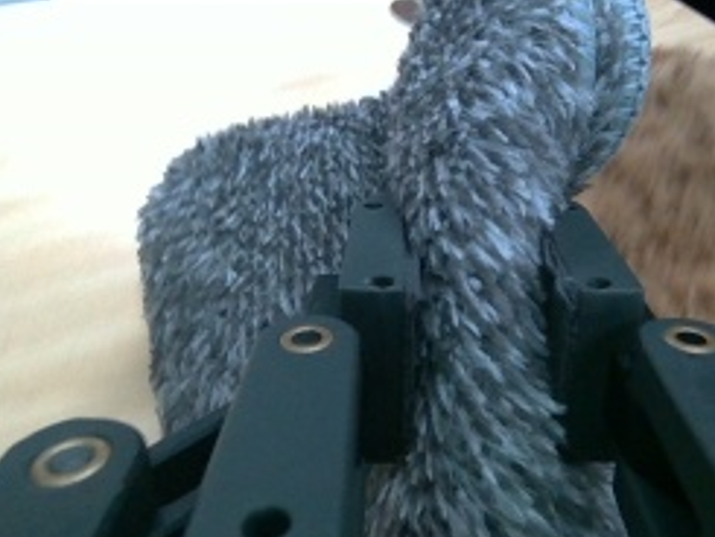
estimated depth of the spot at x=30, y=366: 241 mm
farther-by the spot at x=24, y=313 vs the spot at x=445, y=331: 168 mm
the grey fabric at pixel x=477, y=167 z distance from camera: 93 mm
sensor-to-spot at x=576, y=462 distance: 82 mm
